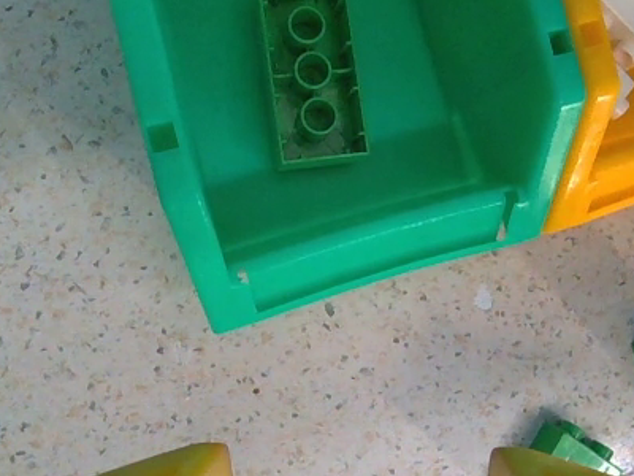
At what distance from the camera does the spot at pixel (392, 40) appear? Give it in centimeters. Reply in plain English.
From where the picture was taken, the spot at pixel (392, 40) is about 24.1 centimeters away.
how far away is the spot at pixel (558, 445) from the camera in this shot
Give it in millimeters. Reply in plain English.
The distance from the camera to the spot at pixel (558, 445) is 234 millimeters.
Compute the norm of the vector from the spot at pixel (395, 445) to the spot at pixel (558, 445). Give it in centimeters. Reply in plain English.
The Euclidean distance from the spot at pixel (395, 445) to the spot at pixel (558, 445) measures 6.4 centimeters.
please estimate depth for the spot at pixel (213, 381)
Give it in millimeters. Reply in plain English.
Seen from the camera, the spot at pixel (213, 381) lies at a depth of 231 millimeters.
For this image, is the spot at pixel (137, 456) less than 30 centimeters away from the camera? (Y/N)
Y
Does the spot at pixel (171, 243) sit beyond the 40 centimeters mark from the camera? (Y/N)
N
